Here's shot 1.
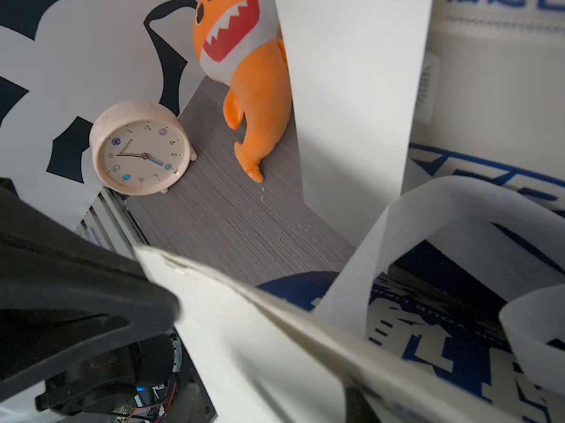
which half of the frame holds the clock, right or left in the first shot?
left
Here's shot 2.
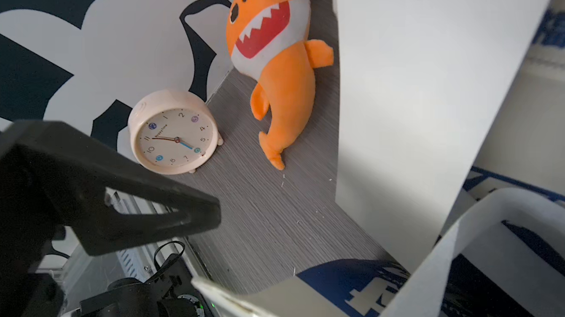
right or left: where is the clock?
left
